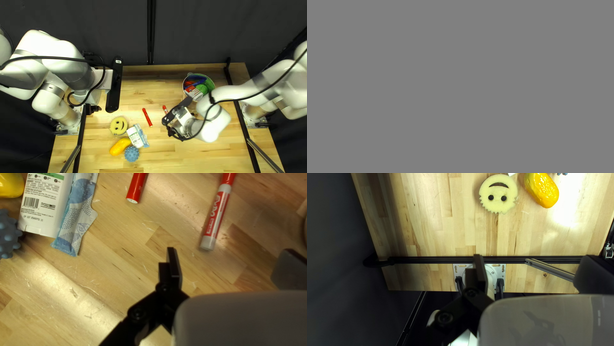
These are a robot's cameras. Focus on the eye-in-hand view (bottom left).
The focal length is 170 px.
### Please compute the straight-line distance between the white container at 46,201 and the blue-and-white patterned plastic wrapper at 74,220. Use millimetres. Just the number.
39

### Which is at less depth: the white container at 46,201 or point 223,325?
point 223,325

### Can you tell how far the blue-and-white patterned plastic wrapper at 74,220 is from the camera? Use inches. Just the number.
9

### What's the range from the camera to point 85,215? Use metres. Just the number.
0.24

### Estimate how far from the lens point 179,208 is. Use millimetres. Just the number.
251

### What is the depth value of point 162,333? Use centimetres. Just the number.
25

